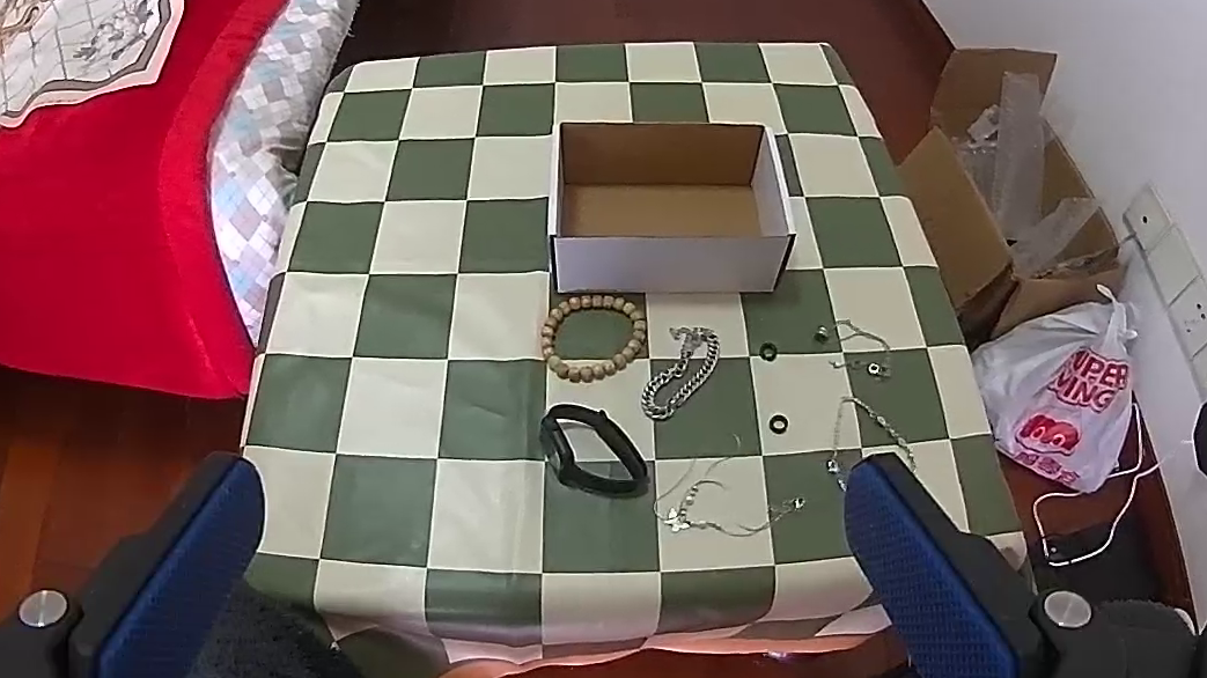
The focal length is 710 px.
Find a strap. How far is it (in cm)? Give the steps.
Position in the image: (574, 476)
Edge pixels: (541, 437), (647, 466)
Size in pixels = √((647 - 541)² + (466 - 437)²) = 110 px
True size ≈ 7.5 cm
Distance = focal length · true size / size in pixels = 710 · 7.5 / 110 = 48.4 cm
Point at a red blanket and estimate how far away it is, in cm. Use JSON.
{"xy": [46, 245], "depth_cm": 63.6}
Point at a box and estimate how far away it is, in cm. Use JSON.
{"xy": [683, 209], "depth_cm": 60.5}
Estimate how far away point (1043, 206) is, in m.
0.993
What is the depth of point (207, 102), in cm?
65.7
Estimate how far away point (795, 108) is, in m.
0.684
